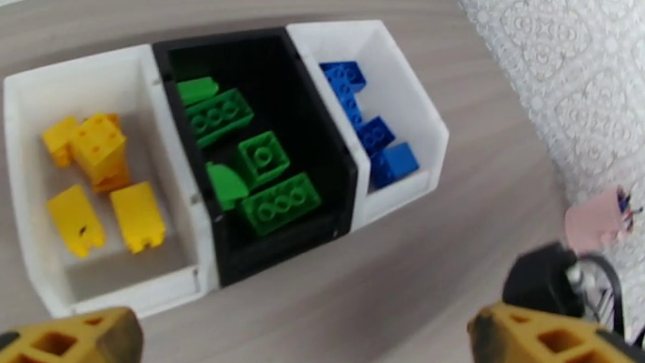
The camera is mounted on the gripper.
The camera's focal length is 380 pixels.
Should the gripper move to the right or to the left in order to line up with the blue brick at (x=355, y=85)?
right
Which way, up or down in the image, would the blue brick at (x=355, y=85) have to slide to end up at the green lego at (x=282, y=203)?
down
Name the horizontal side of the gripper, as seen in the picture, where the green lego at (x=282, y=203) is.
left
Moving right, would the blue lego at (x=396, y=162) be retreating from the gripper?
Yes.
Determine whether the white bin at (x=393, y=95) lies to the right or left of the gripper in image coordinates.
right
To get to the white bin at (x=393, y=95), what vertical direction in the photo does the blue lego at (x=396, y=162) need to move in?
up
